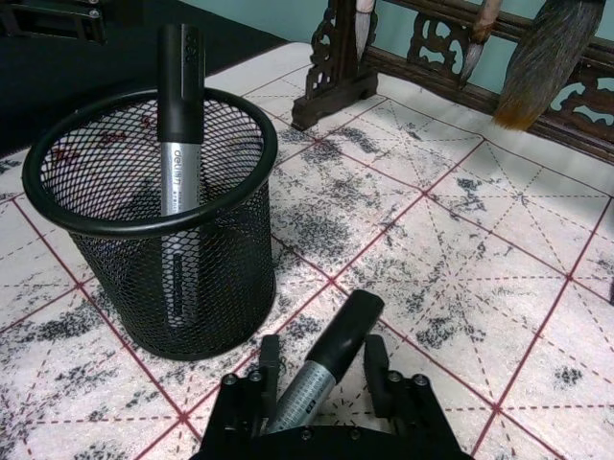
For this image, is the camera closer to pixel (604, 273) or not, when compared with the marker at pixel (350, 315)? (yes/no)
No.

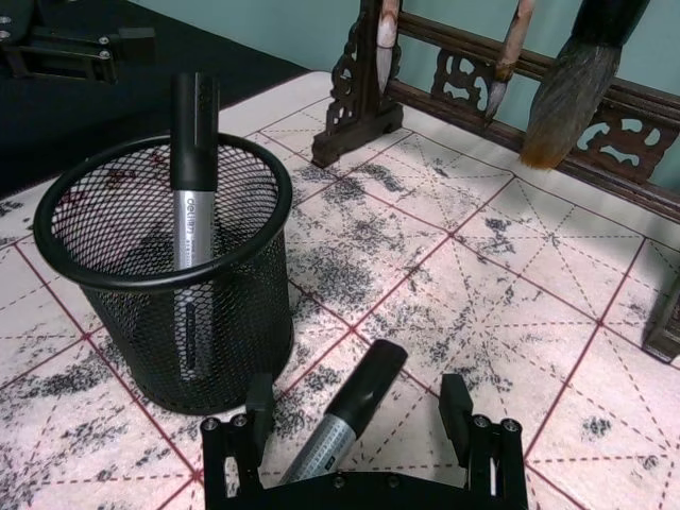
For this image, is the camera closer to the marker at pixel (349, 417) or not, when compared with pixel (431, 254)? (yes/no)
Yes.

